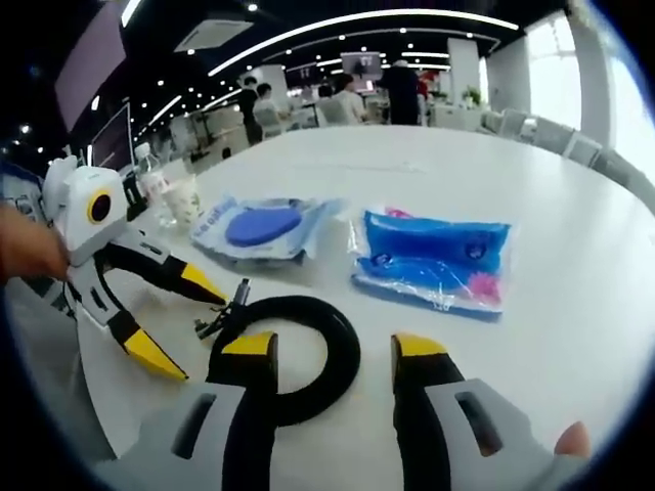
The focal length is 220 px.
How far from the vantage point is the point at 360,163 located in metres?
0.43

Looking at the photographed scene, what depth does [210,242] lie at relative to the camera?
0.823ft

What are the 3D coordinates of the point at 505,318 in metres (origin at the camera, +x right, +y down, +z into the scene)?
(0.134, 0.060, 0.121)

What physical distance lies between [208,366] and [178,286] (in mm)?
72

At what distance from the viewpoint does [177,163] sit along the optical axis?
1.58 meters

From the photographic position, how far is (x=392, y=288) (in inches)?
6.37

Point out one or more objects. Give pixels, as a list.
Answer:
- cable (307, 348)

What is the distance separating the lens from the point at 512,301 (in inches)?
5.10

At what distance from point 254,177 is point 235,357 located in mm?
464

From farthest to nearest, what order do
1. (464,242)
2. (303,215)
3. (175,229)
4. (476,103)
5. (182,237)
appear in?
(476,103) > (175,229) > (182,237) > (303,215) > (464,242)

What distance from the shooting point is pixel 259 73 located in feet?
13.24

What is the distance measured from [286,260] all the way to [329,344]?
0.08 meters

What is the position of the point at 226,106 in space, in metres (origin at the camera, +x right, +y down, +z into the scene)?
(-2.618, -3.312, 4.143)

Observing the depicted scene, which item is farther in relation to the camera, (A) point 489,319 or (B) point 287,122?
(B) point 287,122

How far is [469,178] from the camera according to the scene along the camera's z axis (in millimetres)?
319

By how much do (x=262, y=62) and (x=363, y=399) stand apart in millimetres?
6188

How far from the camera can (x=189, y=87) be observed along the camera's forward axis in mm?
3600

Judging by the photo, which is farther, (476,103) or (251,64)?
(251,64)
